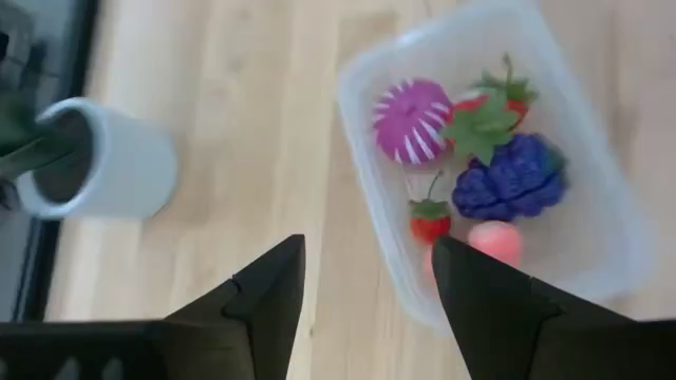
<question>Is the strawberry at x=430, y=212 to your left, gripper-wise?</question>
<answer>No</answer>
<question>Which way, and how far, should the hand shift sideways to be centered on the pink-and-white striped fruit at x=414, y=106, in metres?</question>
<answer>right 0.034</answer>
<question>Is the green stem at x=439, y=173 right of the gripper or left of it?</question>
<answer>right</answer>
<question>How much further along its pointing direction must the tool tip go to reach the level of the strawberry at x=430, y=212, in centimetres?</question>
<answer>10.7</answer>
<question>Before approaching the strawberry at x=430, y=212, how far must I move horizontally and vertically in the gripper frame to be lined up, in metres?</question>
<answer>right 0.047, down 0.032</answer>
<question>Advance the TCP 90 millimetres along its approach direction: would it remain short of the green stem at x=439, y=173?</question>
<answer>Yes</answer>
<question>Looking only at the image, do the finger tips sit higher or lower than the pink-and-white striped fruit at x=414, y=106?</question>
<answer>Lower</answer>
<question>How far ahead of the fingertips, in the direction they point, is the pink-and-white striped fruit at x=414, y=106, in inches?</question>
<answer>4.6</answer>
